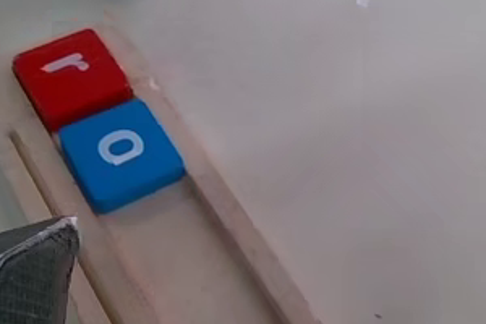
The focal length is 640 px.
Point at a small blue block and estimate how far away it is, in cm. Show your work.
Position in the image: (120, 154)
Endpoints: (75, 176), (164, 131)
Apparent size = sqrt((164 - 75)^2 + (176 - 131)^2) = 100 px
Physical size: about 3.3 cm
Distance = focal length * physical size / apparent size = 640 * 3.3 / 100 = 21.1 cm
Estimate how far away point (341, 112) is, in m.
0.23
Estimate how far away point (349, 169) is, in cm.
22.1
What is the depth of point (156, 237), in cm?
19.9
